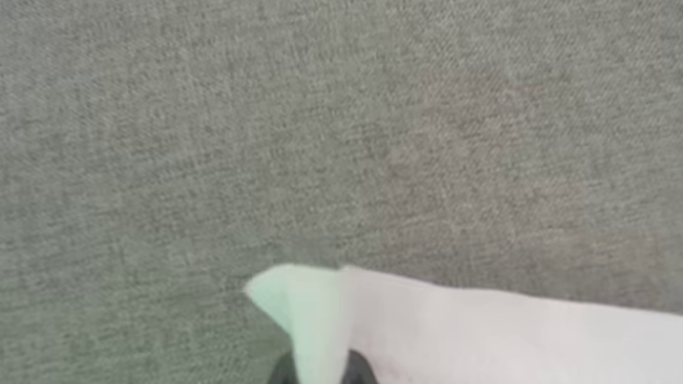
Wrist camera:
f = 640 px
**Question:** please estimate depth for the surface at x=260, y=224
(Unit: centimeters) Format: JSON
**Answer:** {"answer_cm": 14}

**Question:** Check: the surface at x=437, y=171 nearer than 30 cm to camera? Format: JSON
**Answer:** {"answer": true}

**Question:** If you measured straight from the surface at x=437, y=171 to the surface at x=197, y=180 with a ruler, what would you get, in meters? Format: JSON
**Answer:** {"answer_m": 0.05}

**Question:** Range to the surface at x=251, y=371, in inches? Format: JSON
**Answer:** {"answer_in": 5}

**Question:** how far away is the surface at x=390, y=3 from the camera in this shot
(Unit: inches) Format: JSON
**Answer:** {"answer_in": 6}

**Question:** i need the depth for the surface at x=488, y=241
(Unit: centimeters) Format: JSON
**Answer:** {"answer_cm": 14}

